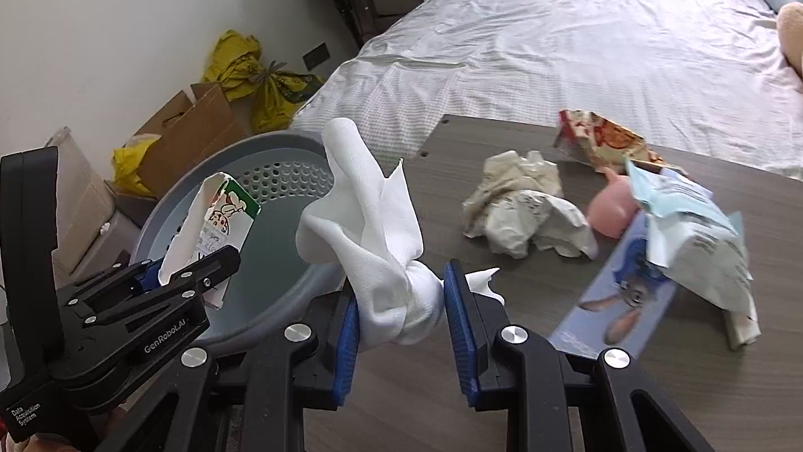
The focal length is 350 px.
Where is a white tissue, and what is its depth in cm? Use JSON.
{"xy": [363, 227], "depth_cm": 11.0}
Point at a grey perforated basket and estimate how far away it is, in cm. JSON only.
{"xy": [285, 172], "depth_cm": 39.6}
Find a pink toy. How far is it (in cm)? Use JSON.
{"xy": [612, 207], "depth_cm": 18.6}
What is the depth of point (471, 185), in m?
0.270
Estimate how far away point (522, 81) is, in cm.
51.6
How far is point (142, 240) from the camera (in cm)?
28.8
